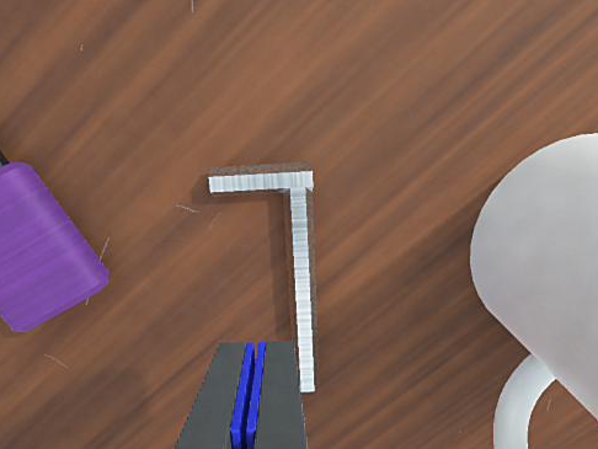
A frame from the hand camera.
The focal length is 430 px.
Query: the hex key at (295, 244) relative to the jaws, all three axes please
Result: Right 0.9 cm; up 2.0 cm; forward 4.9 cm.
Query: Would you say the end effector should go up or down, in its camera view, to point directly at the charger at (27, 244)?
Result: Up.
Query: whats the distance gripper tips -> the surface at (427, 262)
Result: ~8.2 cm.
